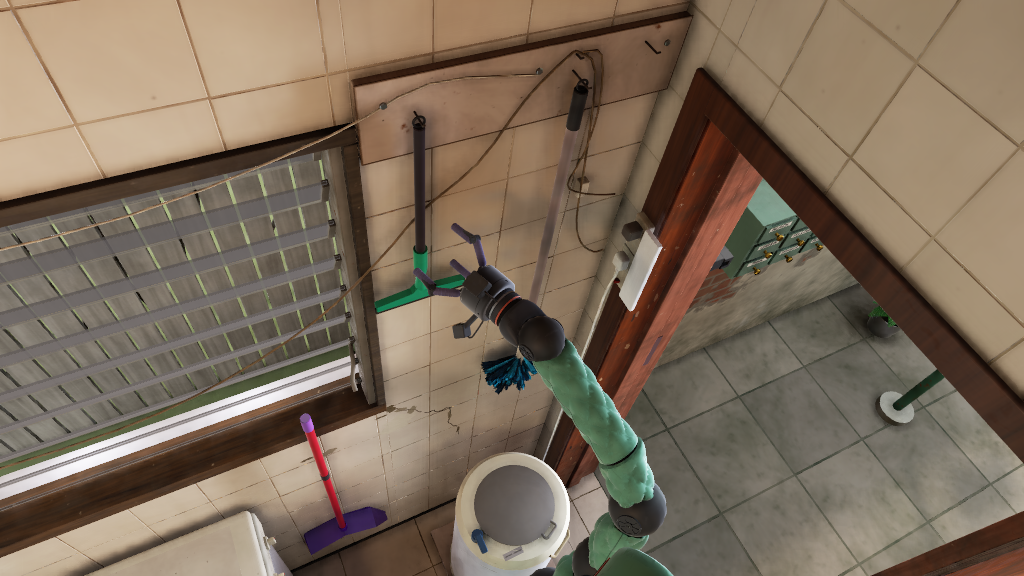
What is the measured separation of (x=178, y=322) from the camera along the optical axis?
241.2 centimetres

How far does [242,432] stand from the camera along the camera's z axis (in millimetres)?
1611

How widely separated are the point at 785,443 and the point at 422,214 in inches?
94.75

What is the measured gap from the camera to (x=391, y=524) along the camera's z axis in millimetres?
2546

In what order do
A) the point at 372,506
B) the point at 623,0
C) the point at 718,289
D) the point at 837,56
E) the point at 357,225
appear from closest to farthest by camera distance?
1. the point at 837,56
2. the point at 623,0
3. the point at 357,225
4. the point at 372,506
5. the point at 718,289

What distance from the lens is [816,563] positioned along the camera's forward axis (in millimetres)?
2652

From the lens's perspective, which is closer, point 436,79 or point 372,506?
point 436,79

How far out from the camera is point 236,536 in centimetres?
174.5

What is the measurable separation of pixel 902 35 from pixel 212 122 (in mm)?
853

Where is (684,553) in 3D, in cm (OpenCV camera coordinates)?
(67.7, 104.1, 262.1)

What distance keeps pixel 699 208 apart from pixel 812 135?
0.418 metres

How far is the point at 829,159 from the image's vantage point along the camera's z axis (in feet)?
3.053

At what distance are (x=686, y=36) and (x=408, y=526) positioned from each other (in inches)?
82.41

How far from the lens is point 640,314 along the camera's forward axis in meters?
1.655

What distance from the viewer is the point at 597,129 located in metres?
1.234

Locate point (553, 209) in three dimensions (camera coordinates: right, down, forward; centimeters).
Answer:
(7.9, -14.9, 126.7)

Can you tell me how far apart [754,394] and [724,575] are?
84.1cm

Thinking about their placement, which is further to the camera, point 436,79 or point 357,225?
point 357,225

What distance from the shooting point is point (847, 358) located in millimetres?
3241

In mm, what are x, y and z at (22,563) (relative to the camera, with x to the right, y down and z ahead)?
(-1117, 629, 1525)

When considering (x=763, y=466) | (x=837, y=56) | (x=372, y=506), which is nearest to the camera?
(x=837, y=56)

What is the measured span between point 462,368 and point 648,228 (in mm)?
669

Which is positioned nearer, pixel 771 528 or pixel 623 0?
pixel 623 0
